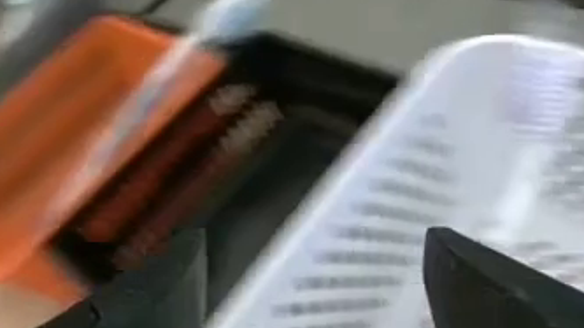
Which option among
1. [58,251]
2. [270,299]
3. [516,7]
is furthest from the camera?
[516,7]

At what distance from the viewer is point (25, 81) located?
0.325 meters

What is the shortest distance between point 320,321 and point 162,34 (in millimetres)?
201

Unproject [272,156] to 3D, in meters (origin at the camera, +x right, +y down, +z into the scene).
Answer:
(-0.011, -0.004, 0.315)

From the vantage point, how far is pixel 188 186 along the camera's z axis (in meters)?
0.291

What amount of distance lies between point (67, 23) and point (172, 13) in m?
1.775

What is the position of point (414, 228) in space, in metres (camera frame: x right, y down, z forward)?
(0.047, 0.025, 0.222)

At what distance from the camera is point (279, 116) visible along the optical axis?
32.1 centimetres

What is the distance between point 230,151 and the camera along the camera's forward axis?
305mm

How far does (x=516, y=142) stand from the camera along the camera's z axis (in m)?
0.221

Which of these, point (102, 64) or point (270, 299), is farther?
point (102, 64)

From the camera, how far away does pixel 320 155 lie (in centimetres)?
30.7

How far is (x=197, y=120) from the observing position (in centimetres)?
28.2

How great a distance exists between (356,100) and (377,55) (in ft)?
4.494

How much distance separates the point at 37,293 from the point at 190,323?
24.7 cm

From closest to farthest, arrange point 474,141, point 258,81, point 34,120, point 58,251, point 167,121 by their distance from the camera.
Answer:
1. point 474,141
2. point 58,251
3. point 167,121
4. point 258,81
5. point 34,120

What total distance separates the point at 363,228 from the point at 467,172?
0.061 m

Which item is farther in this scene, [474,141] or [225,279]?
[225,279]

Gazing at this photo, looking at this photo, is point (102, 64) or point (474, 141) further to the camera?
point (102, 64)

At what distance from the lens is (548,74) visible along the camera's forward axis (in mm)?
191

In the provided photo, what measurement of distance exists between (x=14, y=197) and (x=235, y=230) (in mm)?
148

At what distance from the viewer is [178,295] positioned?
0.260ft

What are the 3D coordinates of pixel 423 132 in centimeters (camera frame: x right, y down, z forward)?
(4.6, -1.1, 20.4)
